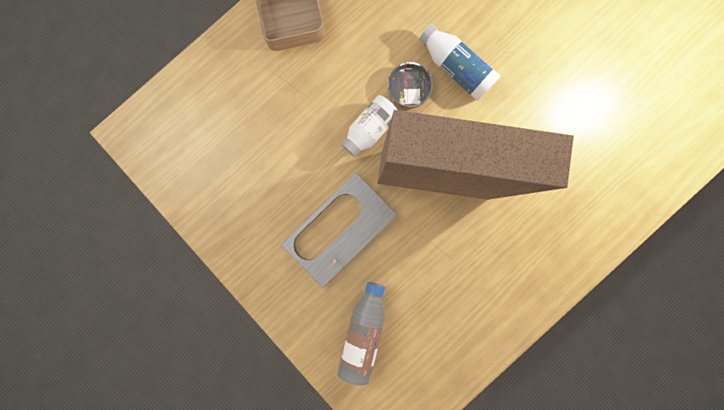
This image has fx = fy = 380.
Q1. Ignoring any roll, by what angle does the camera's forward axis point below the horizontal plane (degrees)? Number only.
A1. 88

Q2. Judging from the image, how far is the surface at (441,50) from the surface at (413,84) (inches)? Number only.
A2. 3

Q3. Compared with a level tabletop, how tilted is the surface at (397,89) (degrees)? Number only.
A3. 0

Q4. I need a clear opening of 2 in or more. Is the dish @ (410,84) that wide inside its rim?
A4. yep

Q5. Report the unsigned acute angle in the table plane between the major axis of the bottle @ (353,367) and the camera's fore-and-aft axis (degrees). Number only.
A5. 19

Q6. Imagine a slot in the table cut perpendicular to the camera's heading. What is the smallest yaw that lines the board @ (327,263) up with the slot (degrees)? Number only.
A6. 44

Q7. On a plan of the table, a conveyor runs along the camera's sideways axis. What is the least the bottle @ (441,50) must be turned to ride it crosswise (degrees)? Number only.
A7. 43

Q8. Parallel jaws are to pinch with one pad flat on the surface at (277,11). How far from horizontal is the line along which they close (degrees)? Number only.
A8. 90

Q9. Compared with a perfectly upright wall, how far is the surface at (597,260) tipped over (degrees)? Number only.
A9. 90

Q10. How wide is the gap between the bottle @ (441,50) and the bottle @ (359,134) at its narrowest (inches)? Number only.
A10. 4

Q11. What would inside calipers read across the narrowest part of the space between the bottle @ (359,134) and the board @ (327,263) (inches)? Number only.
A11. 1

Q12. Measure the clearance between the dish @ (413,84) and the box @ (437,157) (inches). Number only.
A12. 3

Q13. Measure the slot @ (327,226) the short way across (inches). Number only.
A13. 2

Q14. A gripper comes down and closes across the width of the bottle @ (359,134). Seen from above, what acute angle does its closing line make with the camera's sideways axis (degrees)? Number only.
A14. 46

